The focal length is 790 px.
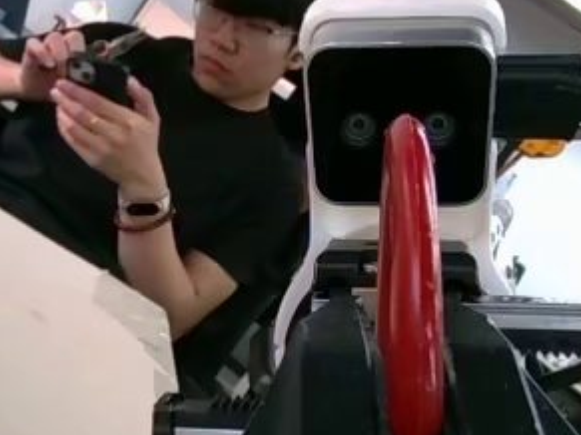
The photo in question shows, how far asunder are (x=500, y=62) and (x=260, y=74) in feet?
2.663

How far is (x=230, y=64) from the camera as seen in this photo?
96.2 centimetres

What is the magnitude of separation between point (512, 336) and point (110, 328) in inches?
16.61

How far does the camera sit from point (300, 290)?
0.199 m

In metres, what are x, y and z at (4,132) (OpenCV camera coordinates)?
(-0.352, -0.104, 0.995)

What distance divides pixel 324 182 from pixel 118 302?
18.61 inches

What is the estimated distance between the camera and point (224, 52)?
0.960 meters

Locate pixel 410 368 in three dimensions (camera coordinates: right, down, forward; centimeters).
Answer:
(1.1, 1.4, 7.0)

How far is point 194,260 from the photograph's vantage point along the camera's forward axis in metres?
0.940

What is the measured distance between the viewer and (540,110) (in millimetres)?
174

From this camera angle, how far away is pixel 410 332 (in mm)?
72

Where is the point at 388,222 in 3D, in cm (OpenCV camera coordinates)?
(1.0, 0.1, 8.4)

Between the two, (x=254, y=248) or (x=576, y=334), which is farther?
(x=254, y=248)

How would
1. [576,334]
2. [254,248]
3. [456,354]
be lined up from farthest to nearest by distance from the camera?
[254,248] → [576,334] → [456,354]

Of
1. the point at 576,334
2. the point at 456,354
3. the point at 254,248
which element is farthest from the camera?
the point at 254,248

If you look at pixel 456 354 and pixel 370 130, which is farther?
pixel 370 130

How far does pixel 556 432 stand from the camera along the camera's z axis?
6.7 centimetres

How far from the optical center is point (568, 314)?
0.554 feet

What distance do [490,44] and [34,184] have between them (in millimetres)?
870

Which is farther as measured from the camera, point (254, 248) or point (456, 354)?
point (254, 248)

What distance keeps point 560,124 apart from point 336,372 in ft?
0.400

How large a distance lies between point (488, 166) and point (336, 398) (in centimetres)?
12.2

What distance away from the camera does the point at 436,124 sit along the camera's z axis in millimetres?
177
